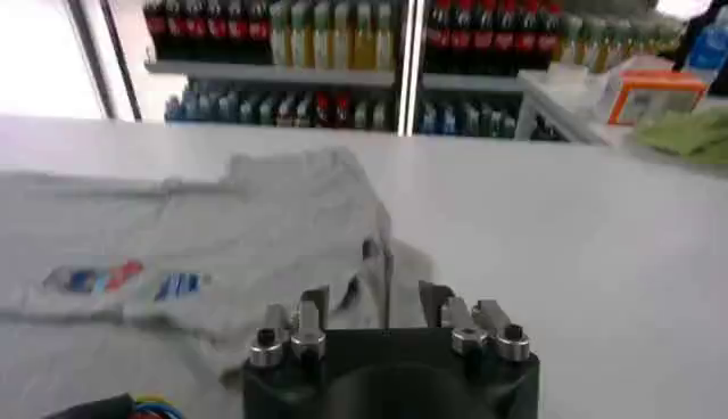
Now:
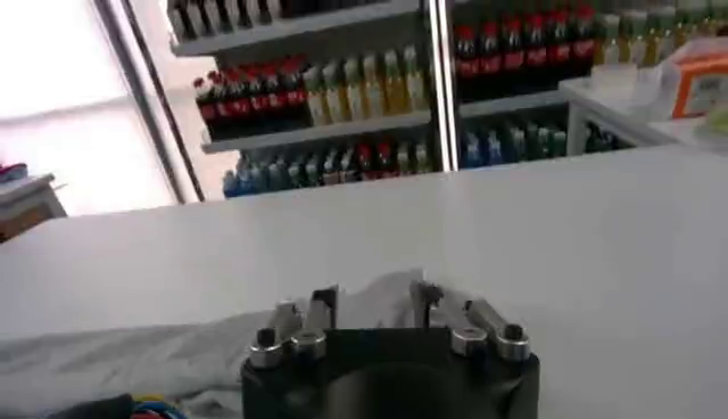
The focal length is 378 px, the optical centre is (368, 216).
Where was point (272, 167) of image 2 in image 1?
[222, 101]
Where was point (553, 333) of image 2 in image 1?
[477, 288]
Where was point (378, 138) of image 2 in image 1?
[338, 91]
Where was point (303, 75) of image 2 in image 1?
[269, 8]
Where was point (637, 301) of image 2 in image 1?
[549, 270]
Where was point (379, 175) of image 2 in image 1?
[336, 127]
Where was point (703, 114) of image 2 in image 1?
[632, 124]
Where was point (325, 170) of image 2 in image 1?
[280, 114]
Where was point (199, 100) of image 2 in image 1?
[147, 11]
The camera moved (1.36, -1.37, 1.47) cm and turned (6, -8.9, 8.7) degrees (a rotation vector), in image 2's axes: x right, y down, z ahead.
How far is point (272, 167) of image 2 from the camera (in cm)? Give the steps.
In image 1: (222, 101)
Lens distortion: small
With the camera's turn undone = (222, 101) rotated by (-6, 8.9, -8.7) degrees = (277, 165)
Shift in x = 277 - 272 = 5 px, too small to triangulate
Depth ≈ 147.1 cm
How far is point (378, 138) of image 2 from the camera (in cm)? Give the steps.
In image 1: (338, 91)
Lens distortion: small
With the camera's turn undone = (338, 91) rotated by (-6, 8.9, -8.7) degrees = (382, 135)
Shift in x = 382 - 378 = 4 px, too small to triangulate
Depth ≈ 151.4 cm
